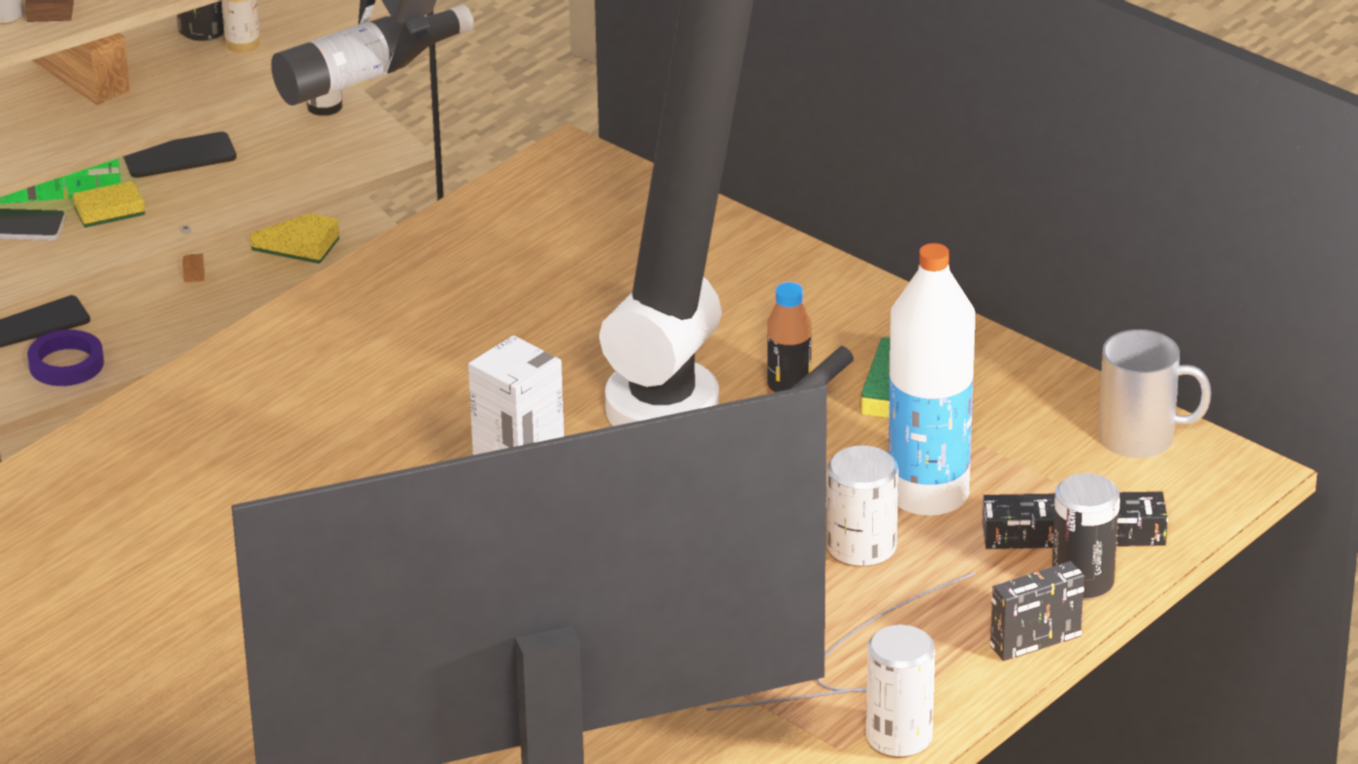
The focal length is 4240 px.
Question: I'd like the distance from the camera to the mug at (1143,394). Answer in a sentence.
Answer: I'd say 4.6 metres.

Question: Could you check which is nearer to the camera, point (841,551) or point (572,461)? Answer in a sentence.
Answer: The nearer one is point (572,461).

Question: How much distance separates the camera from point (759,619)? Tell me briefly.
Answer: About 4.0 metres.

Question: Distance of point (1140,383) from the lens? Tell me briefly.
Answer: Roughly 4.6 metres from the viewpoint.

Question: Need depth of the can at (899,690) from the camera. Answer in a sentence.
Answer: Its depth is about 4.2 metres.

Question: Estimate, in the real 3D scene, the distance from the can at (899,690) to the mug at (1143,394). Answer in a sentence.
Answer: My estimate is 0.6 metres.

